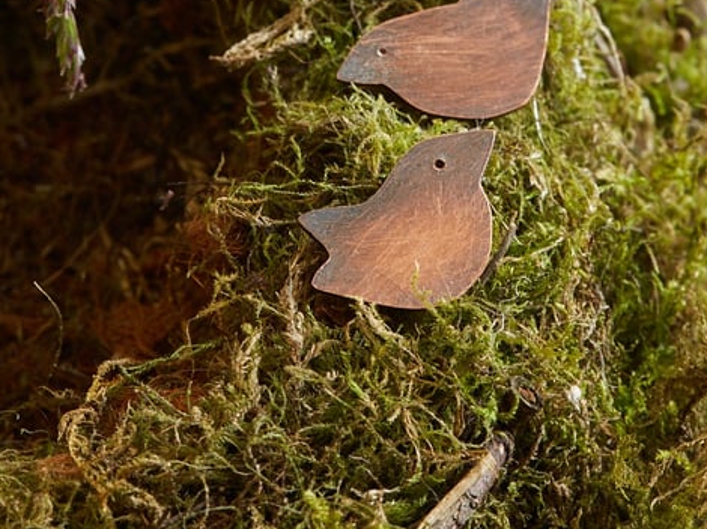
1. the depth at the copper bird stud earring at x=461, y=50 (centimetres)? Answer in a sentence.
The copper bird stud earring at x=461, y=50 appears at a camera distance of 16.2 centimetres.
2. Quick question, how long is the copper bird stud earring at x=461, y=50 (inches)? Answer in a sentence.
At its longest, the copper bird stud earring at x=461, y=50 measures roughly 0.7 inches.
